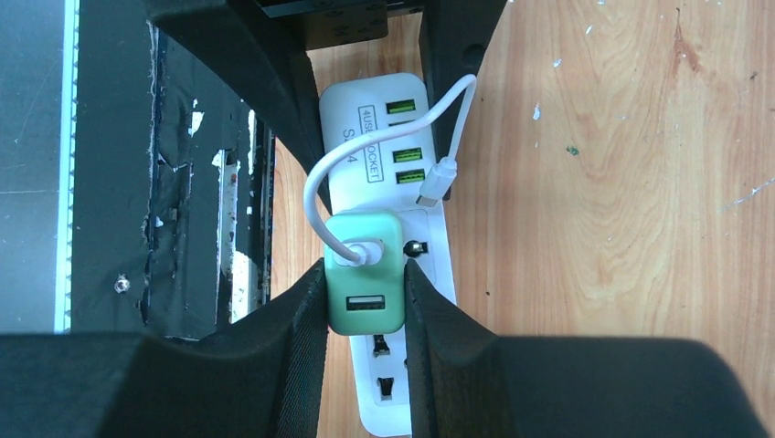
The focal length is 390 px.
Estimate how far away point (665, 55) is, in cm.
18.3
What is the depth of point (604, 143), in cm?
18.7
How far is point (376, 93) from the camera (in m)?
0.17
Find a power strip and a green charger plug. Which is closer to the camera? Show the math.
Power strip: pixel (375, 180), depth ~ 17.1 cm
Green charger plug: pixel (364, 286), depth ~ 12.6 cm
Compare the depths: 12.6 < 17.1
Answer: green charger plug
